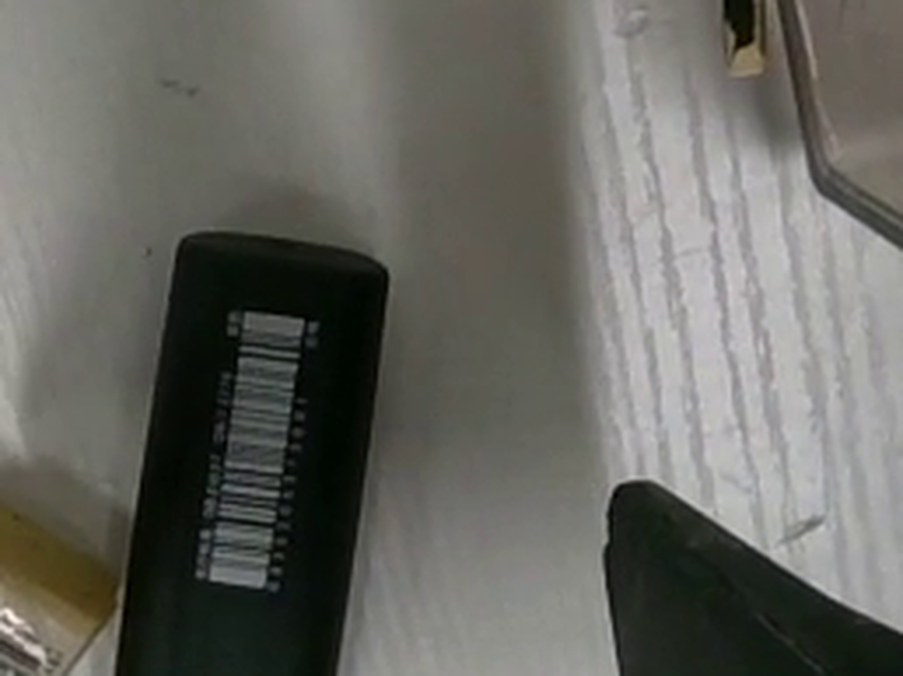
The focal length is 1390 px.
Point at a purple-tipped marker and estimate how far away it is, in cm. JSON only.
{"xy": [257, 453], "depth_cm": 15.4}
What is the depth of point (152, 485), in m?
0.159
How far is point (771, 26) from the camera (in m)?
0.150
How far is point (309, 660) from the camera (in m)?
0.162
